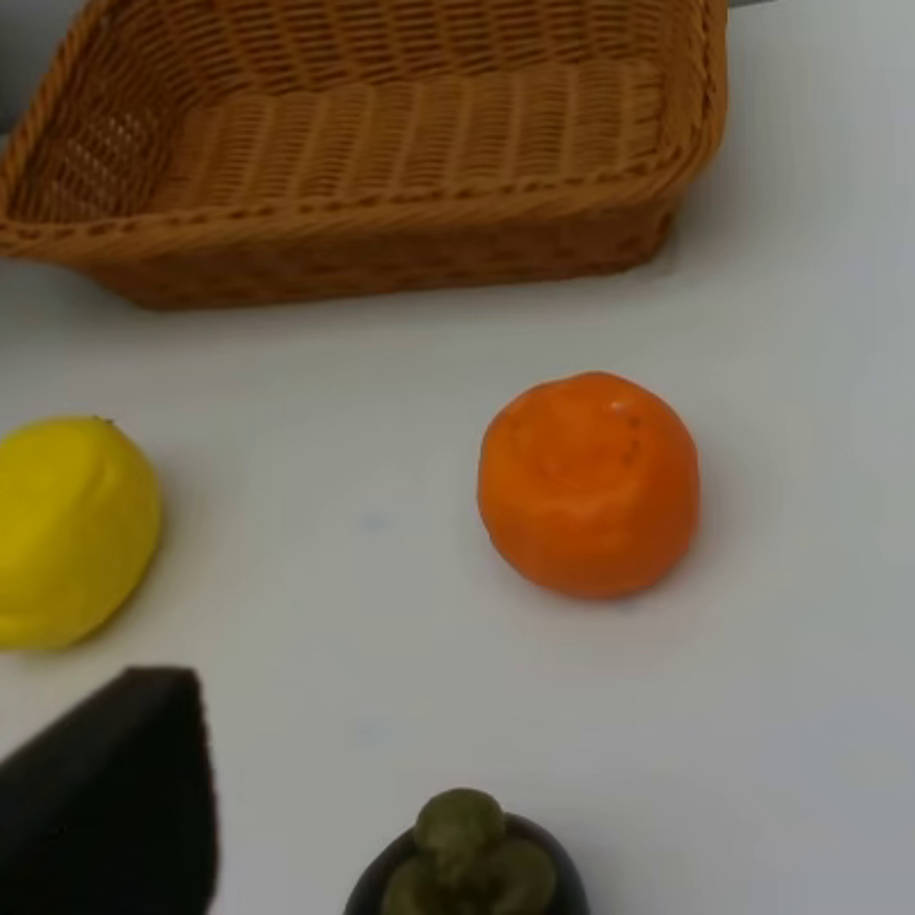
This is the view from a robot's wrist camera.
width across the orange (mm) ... 70
